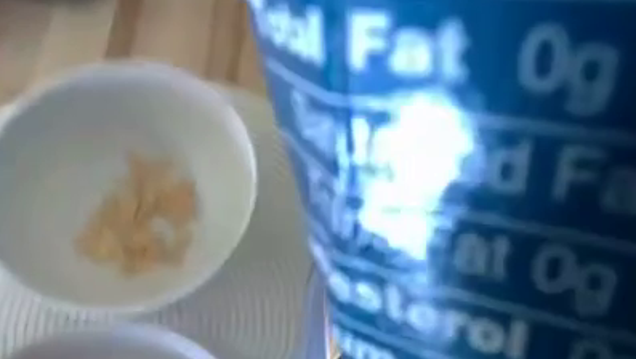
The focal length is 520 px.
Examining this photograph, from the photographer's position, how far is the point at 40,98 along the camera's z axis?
12.50 inches

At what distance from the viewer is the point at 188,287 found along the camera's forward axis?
316 millimetres

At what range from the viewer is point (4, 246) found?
0.964 feet

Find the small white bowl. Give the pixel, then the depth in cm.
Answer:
(119,188), 36.8 cm

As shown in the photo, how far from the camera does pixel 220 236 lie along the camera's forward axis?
0.360m

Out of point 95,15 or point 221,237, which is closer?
point 221,237

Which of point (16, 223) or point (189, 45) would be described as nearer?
point (16, 223)

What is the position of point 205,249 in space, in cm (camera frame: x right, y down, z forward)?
(-7.4, 4.7, 35.5)

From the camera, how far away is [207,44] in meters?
0.417

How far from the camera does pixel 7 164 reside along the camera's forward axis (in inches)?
12.25

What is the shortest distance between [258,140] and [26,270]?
166mm

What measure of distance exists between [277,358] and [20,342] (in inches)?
6.16

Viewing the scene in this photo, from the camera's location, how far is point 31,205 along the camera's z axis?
0.328 m

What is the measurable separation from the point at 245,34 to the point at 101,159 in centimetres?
14.4

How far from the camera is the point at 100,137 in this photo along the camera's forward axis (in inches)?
14.06

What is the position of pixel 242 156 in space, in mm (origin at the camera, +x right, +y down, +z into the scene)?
(-45, -14, 328)

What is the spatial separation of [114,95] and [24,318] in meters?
0.148

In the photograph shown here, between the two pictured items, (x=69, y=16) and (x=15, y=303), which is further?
(x=69, y=16)
